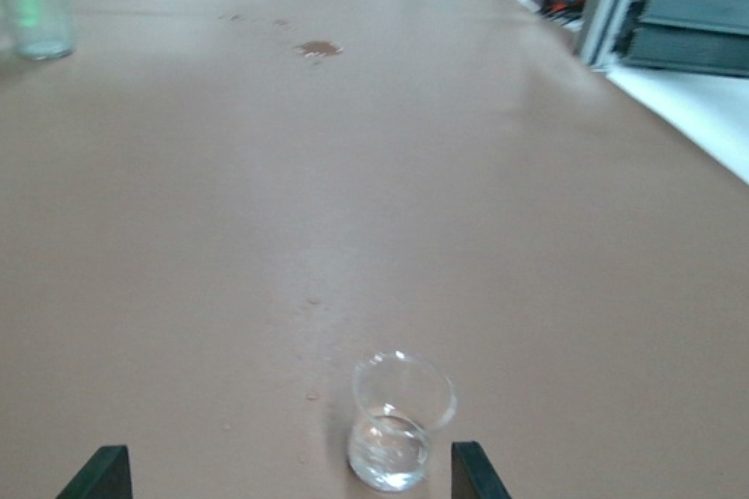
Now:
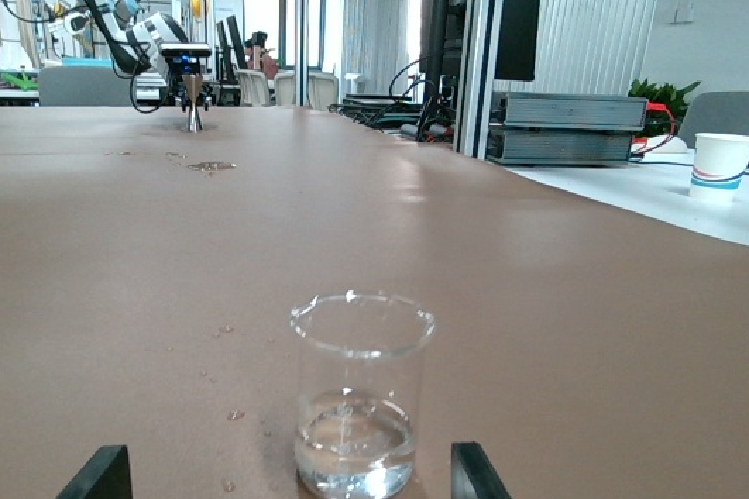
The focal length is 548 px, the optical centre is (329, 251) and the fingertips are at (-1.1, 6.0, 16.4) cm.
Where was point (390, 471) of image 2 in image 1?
[406, 475]
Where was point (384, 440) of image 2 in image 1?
[407, 449]
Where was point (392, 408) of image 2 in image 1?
[417, 428]
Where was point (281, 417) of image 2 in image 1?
[345, 406]
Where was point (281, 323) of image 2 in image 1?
[359, 299]
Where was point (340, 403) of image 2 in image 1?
[382, 418]
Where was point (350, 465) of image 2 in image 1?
[380, 465]
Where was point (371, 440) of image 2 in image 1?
[399, 448]
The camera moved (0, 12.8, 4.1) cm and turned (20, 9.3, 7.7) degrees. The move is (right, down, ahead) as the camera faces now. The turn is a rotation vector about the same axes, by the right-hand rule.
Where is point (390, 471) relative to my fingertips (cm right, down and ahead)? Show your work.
Match in image 1: (406, 475)
Lens distortion: small
Corrected for the turn = (406, 475) rotated by (-20, -9.3, -7.7) degrees = (374, 731)
Shift in y = 731 - 471 = 260 px
Pixels from centre = 731 - 251 = 480 px
Depth = (focal length · move down - pixels from centre · move ahead) / shift = (548 · 12.8 - 480 · 4.1) / 260 = (7014.4 - 1968) / 260 = 5046.4 / 260 = 19.4 cm
Right of the camera = (x - centre x) · depth / focal length = (390 - 329) · 19.4 / 548 = 2.2 cm
Down from the camera = (y - centre y) · depth / focal length = (471 - 251) · 19.4 / 548 = 7.8 cm
Offset = (right, down, depth) - fingertips = (2.2, 7.8, 19.4) - (-1.1, 6.0, 16.4) = (3.3, 1.8, 3.0) cm
Would the fingertips close on that exact spot? no
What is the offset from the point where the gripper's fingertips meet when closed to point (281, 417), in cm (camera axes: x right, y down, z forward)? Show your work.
Match in image 1: (345, 406)
Lens distortion: small
Corrected for the turn = (345, 406) rotated by (-20, -9.3, -7.7) degrees = (289, 650)
Shift in y = 650 - 417 = 233 px
Pixels from centre = 650 - 251 = 399 px
Depth = (focal length · move down - pixels from centre · move ahead) / shift = (548 · 12.8 - 399 · 4.1) / 233 = (7014.4 - 1635.9) / 233 = 5378.5 / 233 = 23.1 cm
Right of the camera = (x - centre x) · depth / focal length = (281 - 329) · 23.1 / 548 = -2.0 cm
Down from the camera = (y - centre y) · depth / focal length = (417 - 251) · 23.1 / 548 = 7.0 cm
Offset = (right, down, depth) - fingertips = (-2.0, 7.0, 23.1) - (-1.1, 6.0, 16.4) = (-0.9, 1.0, 6.7) cm
Would the fingertips close on that exact spot? no
